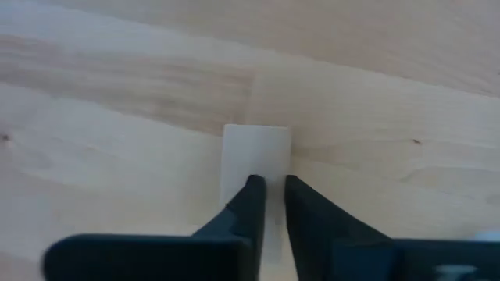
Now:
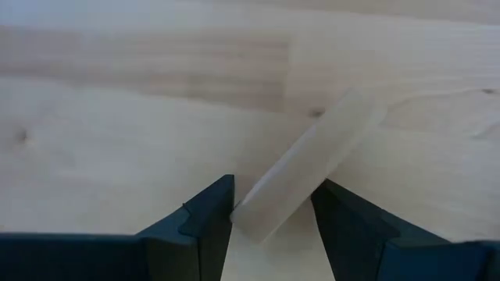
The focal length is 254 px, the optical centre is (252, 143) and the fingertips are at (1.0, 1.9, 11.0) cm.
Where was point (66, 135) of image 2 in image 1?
[46, 141]
